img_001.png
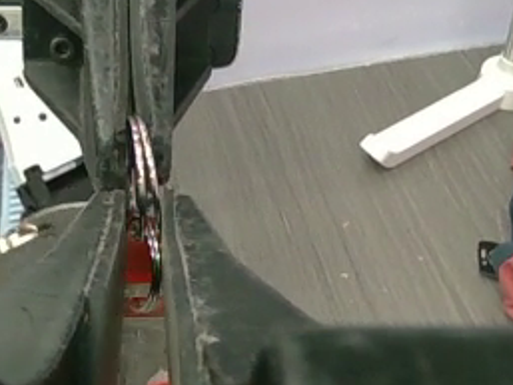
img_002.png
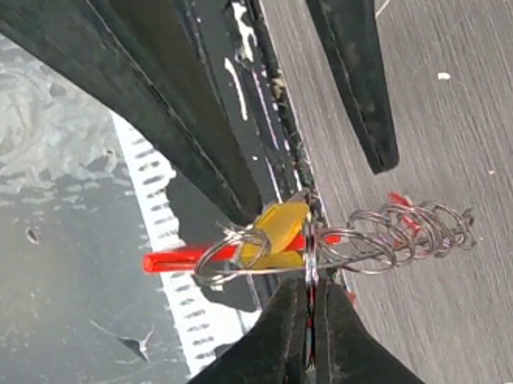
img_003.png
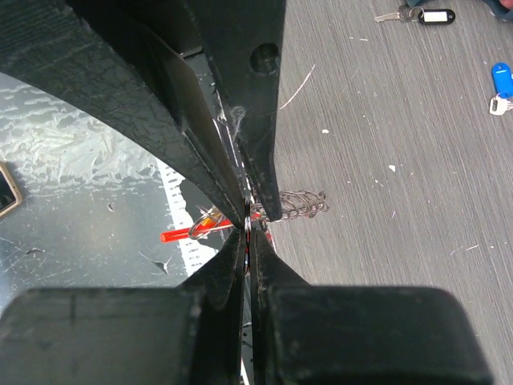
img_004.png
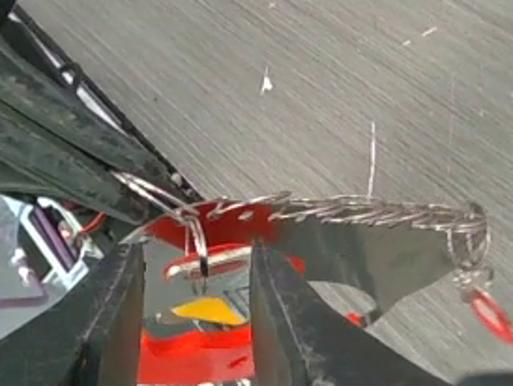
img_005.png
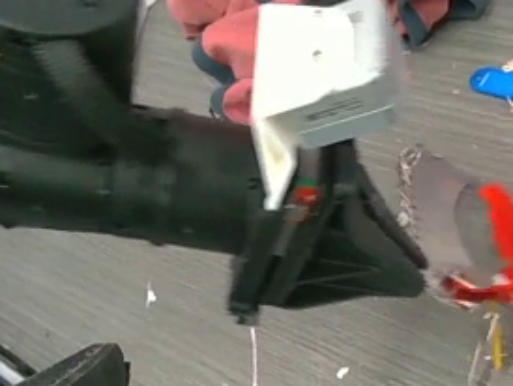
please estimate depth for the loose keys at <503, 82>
It's about 0.530 metres away.
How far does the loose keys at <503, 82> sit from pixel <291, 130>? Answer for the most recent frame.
They're about 0.326 metres apart.
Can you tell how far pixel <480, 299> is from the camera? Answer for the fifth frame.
0.431 metres, roughly.
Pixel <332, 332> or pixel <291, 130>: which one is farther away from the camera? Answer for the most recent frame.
The more distant is pixel <332, 332>.
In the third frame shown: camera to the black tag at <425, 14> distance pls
Depth: 0.420 metres.
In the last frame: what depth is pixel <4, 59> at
0.235 metres, roughly.
